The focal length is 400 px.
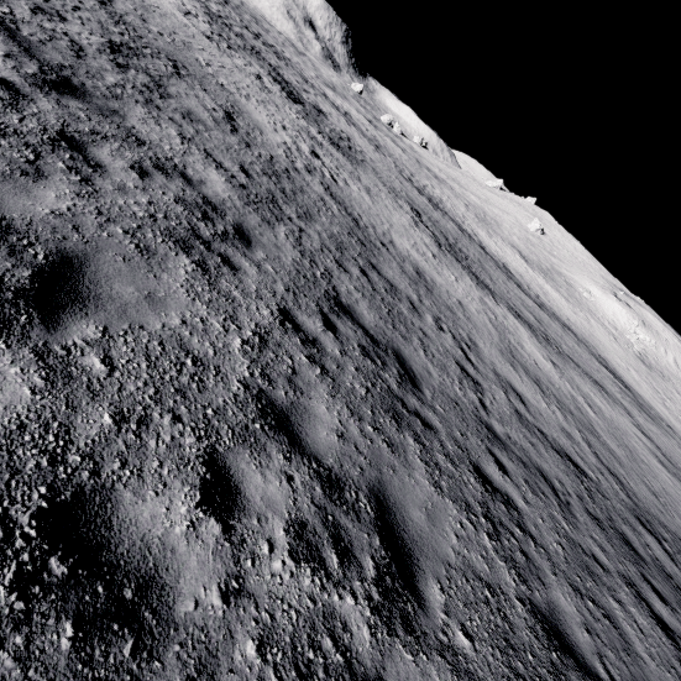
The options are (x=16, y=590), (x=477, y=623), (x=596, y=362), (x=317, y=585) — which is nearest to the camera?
(x=16, y=590)

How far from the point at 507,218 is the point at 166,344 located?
8020 cm

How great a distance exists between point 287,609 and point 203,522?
2.85 ft

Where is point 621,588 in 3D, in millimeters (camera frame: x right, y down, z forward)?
(4793, 4216, 6821)

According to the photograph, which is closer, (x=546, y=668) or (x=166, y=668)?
(x=166, y=668)

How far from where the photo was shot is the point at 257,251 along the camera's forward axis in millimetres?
7356

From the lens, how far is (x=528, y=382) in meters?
13.8

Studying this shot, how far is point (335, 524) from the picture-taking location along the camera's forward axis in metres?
3.79

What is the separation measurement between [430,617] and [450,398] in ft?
16.5

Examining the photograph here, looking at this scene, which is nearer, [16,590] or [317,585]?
[16,590]

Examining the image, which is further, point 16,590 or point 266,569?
point 266,569

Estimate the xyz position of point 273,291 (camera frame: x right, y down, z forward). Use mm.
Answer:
(-1099, -838, 6569)

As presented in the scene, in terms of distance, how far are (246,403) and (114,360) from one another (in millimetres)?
1300

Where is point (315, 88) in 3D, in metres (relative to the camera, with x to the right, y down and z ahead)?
(-2.93, -30.54, 46.52)

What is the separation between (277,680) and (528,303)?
32.2 meters

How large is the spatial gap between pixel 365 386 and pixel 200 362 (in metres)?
2.76

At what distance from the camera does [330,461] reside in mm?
4383

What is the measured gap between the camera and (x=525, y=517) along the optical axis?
21.3 feet

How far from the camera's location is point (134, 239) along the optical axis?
5.09 meters

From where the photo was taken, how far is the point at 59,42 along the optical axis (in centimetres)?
855

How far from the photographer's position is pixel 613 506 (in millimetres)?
10168

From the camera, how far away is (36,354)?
3.13 m

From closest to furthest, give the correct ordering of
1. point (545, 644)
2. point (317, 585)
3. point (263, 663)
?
point (263, 663) < point (317, 585) < point (545, 644)
